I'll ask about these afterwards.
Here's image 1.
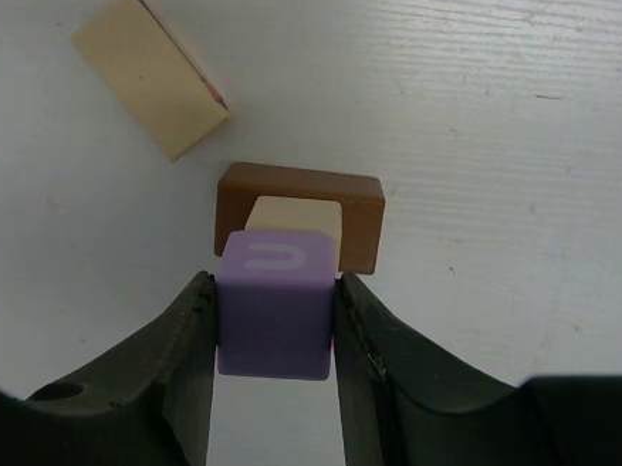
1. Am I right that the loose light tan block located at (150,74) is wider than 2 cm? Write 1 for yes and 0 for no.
1
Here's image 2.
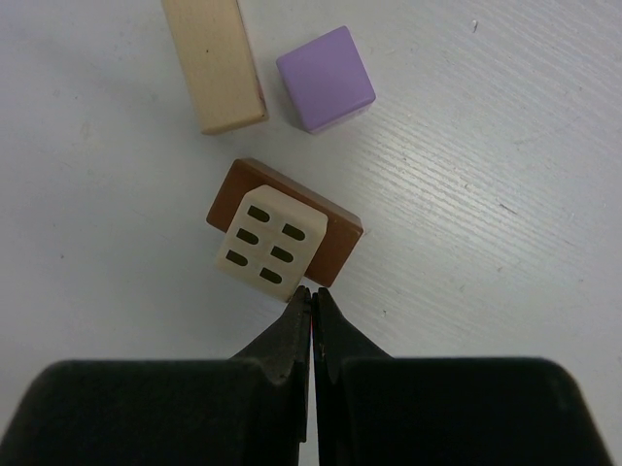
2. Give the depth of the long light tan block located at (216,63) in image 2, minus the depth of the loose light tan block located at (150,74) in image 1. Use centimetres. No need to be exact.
-5
